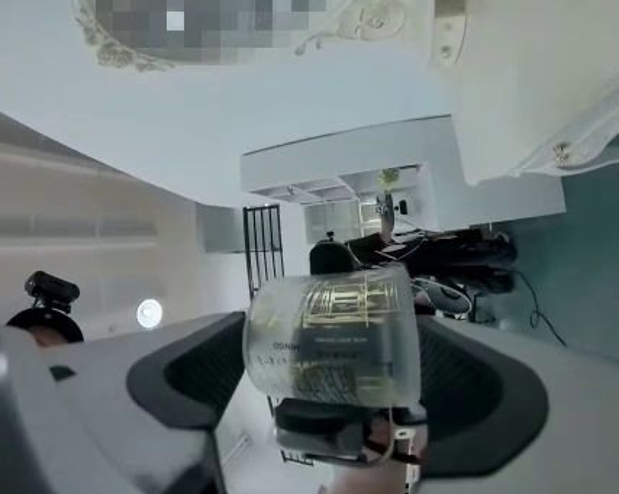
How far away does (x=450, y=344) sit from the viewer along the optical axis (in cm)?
7.6

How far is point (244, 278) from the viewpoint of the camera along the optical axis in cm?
447.2

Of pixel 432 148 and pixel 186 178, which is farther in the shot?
pixel 186 178

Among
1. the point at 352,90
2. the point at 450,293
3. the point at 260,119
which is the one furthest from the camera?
the point at 450,293

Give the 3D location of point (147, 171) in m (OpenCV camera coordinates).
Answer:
(-1.335, -0.556, 1.501)

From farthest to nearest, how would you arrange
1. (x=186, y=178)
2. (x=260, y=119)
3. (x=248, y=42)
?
(x=186, y=178)
(x=260, y=119)
(x=248, y=42)

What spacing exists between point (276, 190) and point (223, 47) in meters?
1.041

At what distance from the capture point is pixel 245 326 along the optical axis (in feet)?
0.351

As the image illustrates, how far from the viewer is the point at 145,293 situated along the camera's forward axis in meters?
3.670

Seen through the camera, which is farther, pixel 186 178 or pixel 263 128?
pixel 186 178

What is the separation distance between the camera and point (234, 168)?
1.602 m

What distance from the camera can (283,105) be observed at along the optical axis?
0.753 metres

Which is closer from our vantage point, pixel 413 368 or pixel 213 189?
pixel 413 368

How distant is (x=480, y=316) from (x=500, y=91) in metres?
2.816

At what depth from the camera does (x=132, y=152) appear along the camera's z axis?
1071 mm

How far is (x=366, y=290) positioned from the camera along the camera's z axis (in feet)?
0.331

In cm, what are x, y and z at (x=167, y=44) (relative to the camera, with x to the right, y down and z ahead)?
(-39.5, -51.0, 37.2)

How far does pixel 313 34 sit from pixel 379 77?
308mm

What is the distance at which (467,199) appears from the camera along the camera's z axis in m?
0.927

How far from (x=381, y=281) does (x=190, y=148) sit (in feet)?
4.509

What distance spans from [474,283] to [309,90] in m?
1.940

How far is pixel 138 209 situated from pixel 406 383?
189.33 inches

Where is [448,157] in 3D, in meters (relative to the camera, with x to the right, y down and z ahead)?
(0.711, -0.436, 0.922)
